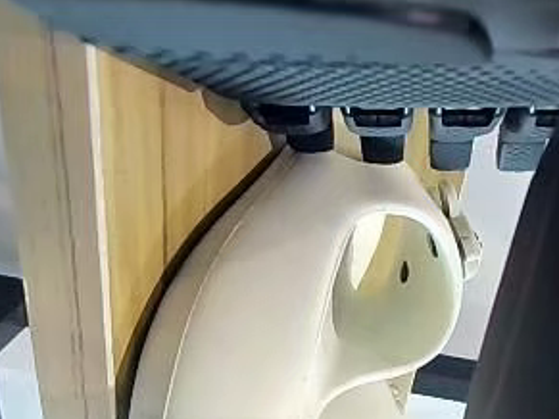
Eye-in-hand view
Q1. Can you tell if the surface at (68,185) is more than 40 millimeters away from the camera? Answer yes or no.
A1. yes

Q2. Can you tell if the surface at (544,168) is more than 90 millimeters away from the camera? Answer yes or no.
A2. no

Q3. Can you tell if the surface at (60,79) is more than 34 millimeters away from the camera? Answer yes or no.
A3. yes

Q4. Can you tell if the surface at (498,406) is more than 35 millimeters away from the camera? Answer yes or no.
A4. yes

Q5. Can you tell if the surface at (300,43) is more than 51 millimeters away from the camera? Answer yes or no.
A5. yes

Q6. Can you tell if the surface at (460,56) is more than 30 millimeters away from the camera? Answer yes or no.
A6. yes

